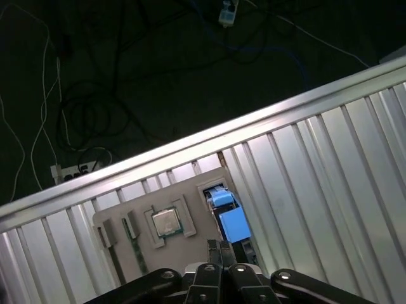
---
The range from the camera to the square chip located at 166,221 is 13.7 inches.
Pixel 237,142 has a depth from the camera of 14.7 inches.
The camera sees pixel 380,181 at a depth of 14.5 inches.
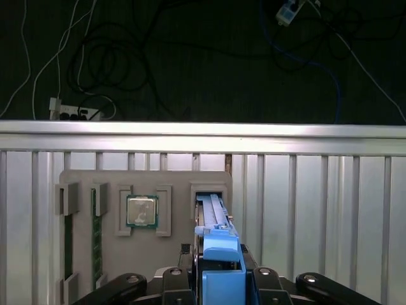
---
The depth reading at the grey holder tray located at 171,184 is 11.9 inches.
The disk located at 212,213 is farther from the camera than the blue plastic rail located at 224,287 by 2.8 inches.
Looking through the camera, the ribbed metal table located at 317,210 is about 12.3 inches away.
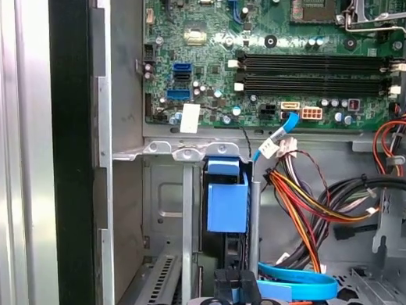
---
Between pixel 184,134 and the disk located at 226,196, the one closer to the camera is the disk located at 226,196.
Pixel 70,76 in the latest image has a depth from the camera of 5.9 inches.
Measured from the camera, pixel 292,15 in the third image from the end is 48.1 inches away.
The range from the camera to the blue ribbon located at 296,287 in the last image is 5.9 inches.
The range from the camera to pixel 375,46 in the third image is 11.4 inches.
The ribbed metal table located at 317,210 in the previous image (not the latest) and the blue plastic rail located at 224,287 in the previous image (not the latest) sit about 9.5 inches from each other.
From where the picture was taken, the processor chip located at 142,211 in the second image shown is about 11.4 inches away.
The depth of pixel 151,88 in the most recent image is 11.9 inches.
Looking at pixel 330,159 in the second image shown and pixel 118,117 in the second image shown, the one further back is pixel 118,117 in the second image shown.
